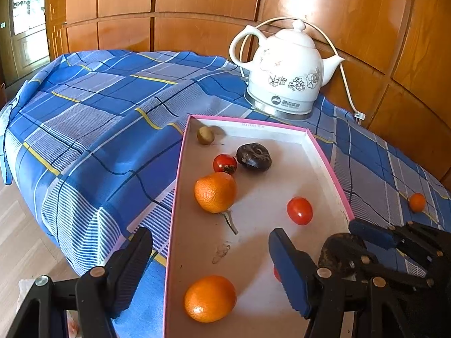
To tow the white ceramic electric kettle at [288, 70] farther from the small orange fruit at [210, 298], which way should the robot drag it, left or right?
right

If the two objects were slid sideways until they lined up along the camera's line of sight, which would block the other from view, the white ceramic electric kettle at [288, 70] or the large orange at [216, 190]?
the large orange

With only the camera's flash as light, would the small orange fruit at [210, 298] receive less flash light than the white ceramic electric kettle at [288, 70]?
no

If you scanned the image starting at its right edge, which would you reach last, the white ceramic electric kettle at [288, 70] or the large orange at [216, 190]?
the large orange

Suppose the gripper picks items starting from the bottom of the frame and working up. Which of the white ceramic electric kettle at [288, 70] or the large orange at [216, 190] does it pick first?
the large orange

